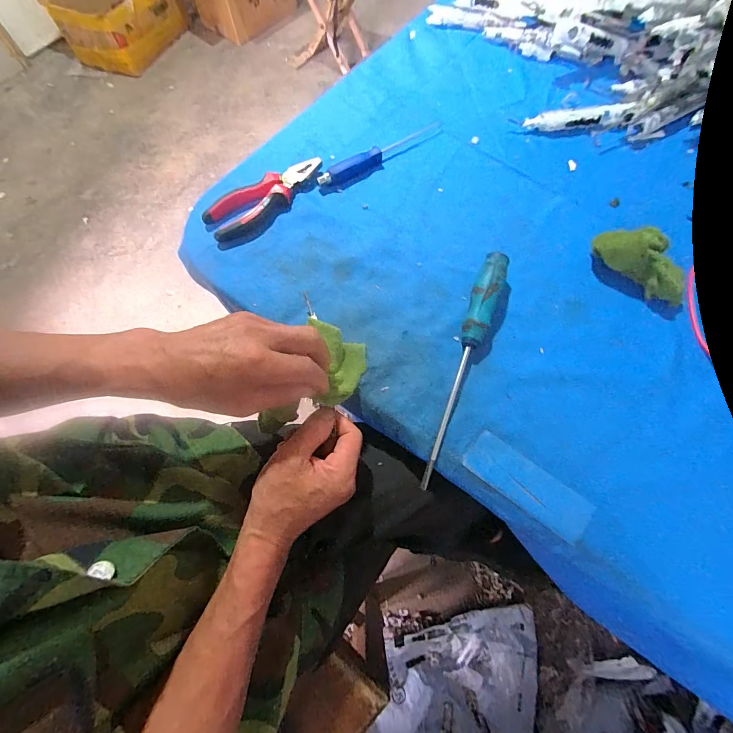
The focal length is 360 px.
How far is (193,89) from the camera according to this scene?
1.48 metres

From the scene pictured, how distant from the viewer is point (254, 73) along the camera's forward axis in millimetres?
1559

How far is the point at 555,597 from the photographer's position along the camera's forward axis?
81.0 cm

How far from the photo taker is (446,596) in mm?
840

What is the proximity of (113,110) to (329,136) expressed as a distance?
1529 millimetres

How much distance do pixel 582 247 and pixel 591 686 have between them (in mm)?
857

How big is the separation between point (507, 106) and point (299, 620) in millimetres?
693

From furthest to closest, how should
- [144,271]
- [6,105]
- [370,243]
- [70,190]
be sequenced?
[6,105] > [70,190] > [144,271] > [370,243]

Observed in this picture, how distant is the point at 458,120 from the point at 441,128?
2.8cm

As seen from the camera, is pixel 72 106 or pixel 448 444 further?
pixel 72 106

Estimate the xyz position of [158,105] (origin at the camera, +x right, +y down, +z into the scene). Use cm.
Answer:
(-82.2, -103.1, 141.9)

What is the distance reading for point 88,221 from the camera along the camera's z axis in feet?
4.10

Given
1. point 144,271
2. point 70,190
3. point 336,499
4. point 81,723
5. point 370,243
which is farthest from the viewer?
point 70,190

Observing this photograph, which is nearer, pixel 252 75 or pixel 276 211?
pixel 276 211

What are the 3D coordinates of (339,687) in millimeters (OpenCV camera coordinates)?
(-34, 397, 446)

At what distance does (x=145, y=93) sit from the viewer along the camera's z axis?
1.46 m

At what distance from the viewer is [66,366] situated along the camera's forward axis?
0.26 metres

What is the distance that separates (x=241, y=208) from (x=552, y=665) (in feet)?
3.42

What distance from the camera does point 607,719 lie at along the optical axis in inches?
26.76

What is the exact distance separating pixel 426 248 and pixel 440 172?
0.398 feet

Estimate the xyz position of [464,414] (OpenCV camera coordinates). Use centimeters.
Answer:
(9.4, 4.6, 34.8)

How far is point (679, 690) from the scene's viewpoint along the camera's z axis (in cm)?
66.1

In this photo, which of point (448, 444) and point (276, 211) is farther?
point (276, 211)
